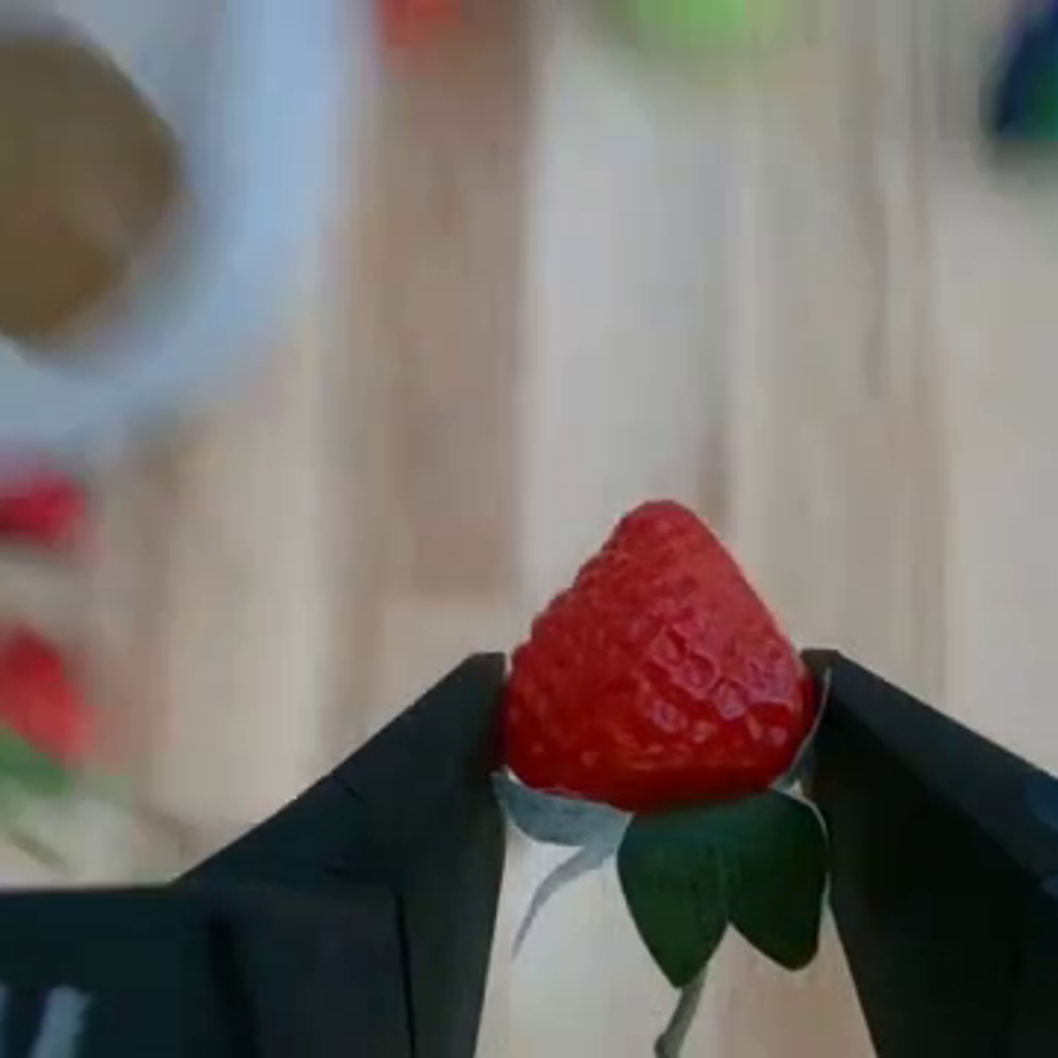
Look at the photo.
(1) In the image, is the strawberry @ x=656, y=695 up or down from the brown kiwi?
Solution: down
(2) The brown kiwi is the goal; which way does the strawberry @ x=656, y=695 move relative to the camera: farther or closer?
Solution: farther
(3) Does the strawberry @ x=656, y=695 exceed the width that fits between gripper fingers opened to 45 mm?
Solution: no
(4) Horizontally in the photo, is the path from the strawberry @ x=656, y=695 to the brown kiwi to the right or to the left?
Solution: left
